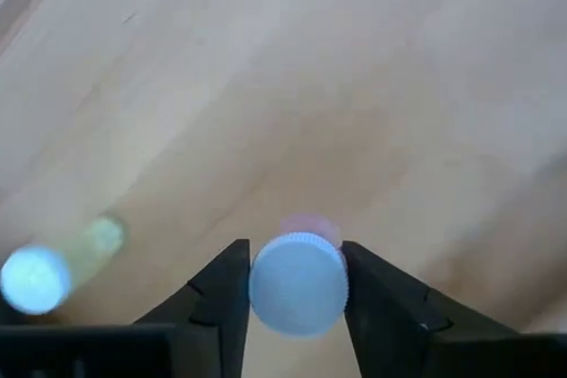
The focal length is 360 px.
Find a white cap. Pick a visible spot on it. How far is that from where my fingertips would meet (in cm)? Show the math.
Where the fingertips would meet: at (299, 260), depth: about 11.0 cm
White cap: at (298, 276), depth: about 9.6 cm
Forward = object depth - fingertip depth = 9.6 - 11.0 = -1.4 cm
Right of the fingertips: about -0.1 cm
Down from the fingertips: about 0.2 cm
Straight-line distance = sqrt(forward^2 + right^2 + down^2) = sqrt((-1.4)^2 + (-0.1)^2 + 0.2^2) = 1.4 cm
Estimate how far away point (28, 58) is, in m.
0.190
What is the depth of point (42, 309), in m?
0.148
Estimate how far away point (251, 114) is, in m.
0.186
